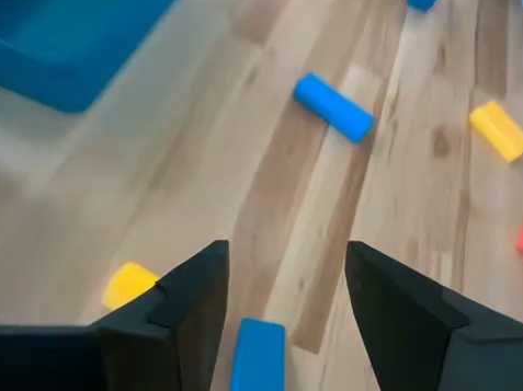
<question>gripper to the blue block located at (256, 353) move?? left right up down fwd back
[a] left: 1.4 cm, up: 10.9 cm, forward: 7.5 cm [b] left: 1.4 cm, down: 10.9 cm, forward: 7.5 cm</question>
<answer>b</answer>
